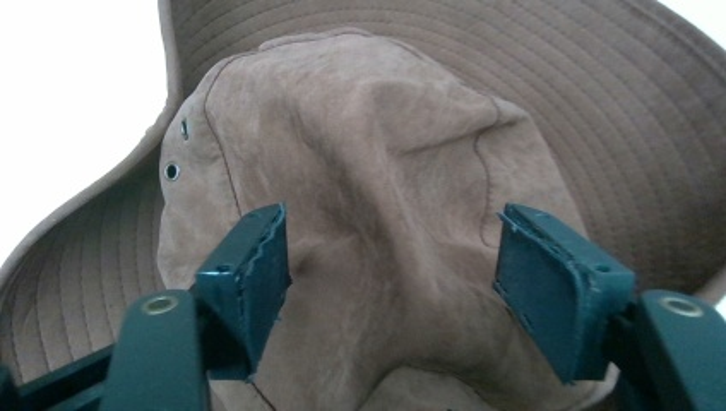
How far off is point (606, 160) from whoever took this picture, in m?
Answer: Around 0.194 m.
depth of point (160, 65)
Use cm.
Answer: Around 22.9 cm.
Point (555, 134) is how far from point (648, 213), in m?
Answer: Around 0.060 m.
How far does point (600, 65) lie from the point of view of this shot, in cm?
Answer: Around 19.4 cm.
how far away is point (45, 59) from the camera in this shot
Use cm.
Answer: Around 23.2 cm.
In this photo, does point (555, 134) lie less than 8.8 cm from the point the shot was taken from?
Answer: No.
